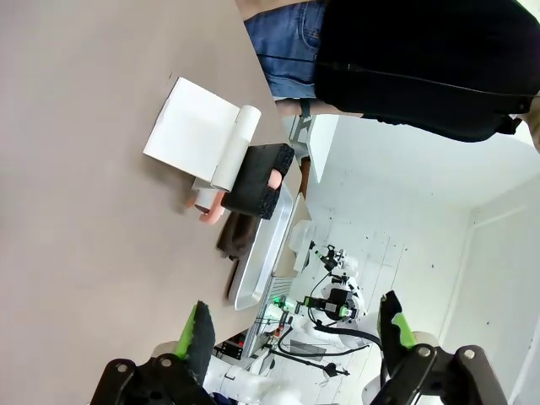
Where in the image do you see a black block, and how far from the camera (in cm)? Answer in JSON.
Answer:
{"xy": [257, 179], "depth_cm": 34.1}

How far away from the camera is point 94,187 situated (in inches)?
10.37

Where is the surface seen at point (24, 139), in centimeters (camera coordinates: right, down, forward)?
(-18.9, -5.2, 17.5)

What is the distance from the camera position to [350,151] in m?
3.83

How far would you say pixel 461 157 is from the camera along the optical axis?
298.5cm

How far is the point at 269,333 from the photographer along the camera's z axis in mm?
2458

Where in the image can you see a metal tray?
[266,253]

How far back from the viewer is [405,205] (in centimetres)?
403.2

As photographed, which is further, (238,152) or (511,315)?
(511,315)

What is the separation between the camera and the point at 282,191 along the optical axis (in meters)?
0.92

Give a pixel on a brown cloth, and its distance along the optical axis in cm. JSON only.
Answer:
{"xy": [238, 236], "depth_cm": 61.9}

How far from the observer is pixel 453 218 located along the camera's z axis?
12.589 ft

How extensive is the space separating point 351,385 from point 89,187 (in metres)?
3.83

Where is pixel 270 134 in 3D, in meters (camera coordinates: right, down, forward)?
(0.000, -0.170, 0.703)

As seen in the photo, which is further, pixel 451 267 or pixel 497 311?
pixel 451 267

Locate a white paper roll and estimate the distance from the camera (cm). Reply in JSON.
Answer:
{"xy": [236, 148], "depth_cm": 35.5}

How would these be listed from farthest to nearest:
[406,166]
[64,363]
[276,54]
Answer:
[406,166], [276,54], [64,363]

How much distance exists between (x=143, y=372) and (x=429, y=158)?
3.78 metres

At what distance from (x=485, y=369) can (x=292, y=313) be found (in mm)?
2361

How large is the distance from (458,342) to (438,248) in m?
1.35

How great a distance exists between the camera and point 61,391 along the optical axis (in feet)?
0.81

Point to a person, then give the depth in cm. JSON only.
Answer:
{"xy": [405, 63], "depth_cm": 52.0}

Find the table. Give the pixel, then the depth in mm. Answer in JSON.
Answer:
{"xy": [76, 211], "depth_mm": 248}
